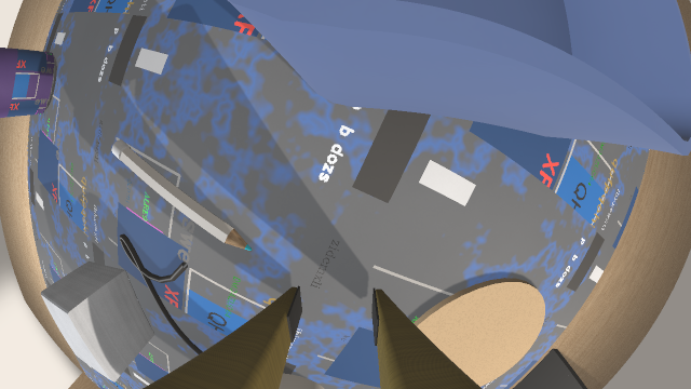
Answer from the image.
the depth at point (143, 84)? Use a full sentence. The distance between the lens and point (143, 84) is 8.8 cm.
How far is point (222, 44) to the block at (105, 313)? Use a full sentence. A string stretched from point (222, 44) to the block at (105, 313) would measure 16.4 cm.
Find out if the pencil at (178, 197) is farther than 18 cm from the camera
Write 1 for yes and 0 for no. 0
